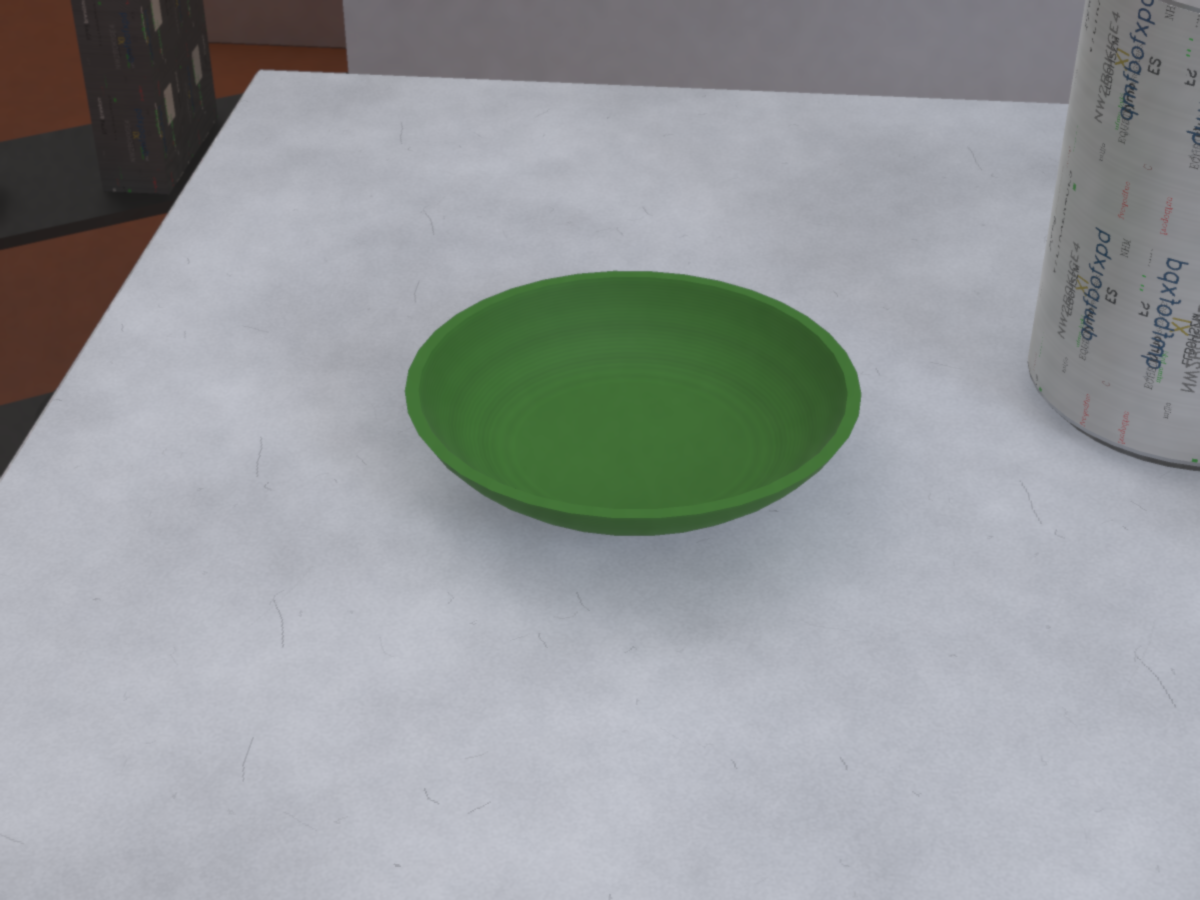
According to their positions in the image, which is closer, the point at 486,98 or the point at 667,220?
the point at 667,220

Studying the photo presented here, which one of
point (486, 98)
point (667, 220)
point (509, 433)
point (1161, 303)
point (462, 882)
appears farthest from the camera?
point (486, 98)

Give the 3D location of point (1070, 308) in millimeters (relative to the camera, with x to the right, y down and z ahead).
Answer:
(105, -31, 403)

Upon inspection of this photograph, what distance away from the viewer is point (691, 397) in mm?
422

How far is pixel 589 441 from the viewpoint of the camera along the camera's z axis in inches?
16.04

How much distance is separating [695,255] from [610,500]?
0.119 meters

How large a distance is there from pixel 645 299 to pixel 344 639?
123 mm

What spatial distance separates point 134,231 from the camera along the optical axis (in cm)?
224.8

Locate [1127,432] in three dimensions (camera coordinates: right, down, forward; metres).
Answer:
(0.117, -0.004, 0.403)

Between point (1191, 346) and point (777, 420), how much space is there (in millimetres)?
90

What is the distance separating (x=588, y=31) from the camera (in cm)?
74.5

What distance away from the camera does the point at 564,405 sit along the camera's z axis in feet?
1.377

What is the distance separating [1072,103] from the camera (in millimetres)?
393

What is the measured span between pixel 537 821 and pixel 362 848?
0.031 metres

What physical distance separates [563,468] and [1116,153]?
13.4 centimetres

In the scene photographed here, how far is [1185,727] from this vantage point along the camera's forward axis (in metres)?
0.338

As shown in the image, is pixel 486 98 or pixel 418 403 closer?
pixel 418 403

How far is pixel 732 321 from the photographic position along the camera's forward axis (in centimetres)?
42.9

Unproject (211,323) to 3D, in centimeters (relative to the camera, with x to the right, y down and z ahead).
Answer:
(-9.8, -3.2, 45.7)

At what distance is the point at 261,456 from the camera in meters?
0.409

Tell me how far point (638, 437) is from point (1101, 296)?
4.16 inches

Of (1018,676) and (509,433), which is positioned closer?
(1018,676)

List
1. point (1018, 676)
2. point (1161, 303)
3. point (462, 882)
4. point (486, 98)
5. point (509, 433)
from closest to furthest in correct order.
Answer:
point (462, 882) → point (1018, 676) → point (1161, 303) → point (509, 433) → point (486, 98)
